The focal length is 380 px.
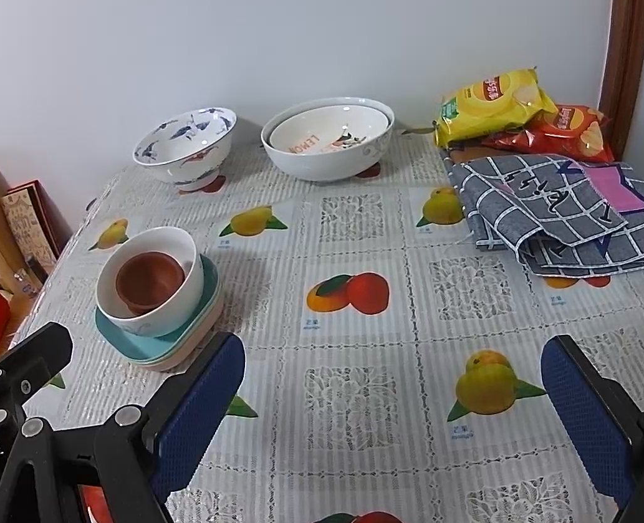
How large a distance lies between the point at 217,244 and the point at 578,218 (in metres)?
0.439

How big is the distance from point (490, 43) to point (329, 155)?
1.161ft

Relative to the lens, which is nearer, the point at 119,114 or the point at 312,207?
the point at 312,207

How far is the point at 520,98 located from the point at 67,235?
1054 mm

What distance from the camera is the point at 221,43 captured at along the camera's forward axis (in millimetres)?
555

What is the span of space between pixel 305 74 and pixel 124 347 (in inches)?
19.41

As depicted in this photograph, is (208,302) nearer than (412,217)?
Yes

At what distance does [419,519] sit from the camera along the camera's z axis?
0.227 metres

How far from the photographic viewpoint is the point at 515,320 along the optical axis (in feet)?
1.082

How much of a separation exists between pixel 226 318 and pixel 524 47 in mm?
619

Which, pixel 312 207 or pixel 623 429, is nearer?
pixel 623 429

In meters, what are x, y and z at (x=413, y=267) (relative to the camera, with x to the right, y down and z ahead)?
(0.096, 0.007, 0.398)

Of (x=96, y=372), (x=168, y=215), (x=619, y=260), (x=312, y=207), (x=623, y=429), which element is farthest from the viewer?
(x=168, y=215)

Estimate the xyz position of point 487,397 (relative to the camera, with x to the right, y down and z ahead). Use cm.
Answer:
(13.2, 11.6, 28.3)

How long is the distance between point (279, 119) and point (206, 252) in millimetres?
249

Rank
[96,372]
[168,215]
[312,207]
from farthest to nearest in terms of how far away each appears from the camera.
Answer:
[168,215]
[312,207]
[96,372]

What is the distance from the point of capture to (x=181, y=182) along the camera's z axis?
552 millimetres

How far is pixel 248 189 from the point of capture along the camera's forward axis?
0.558 metres

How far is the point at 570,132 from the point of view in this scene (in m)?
0.435

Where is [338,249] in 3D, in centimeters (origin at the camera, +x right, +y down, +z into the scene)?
(1.9, -1.4, 44.0)

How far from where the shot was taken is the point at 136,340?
379 mm

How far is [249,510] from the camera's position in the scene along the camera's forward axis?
0.829 ft

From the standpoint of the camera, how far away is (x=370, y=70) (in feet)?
1.890
